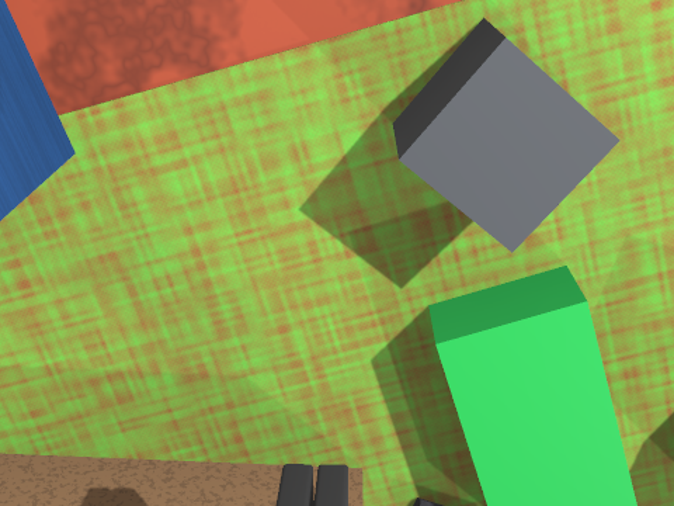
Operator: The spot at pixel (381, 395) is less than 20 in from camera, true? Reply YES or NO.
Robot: YES
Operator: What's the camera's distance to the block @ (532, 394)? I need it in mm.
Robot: 222 mm
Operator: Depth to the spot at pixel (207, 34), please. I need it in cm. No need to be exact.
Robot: 21 cm
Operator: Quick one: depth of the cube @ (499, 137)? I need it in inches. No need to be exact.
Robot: 7 in
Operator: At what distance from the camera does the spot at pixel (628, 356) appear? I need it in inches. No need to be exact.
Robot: 10 in
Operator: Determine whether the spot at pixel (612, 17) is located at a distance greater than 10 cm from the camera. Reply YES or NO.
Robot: YES
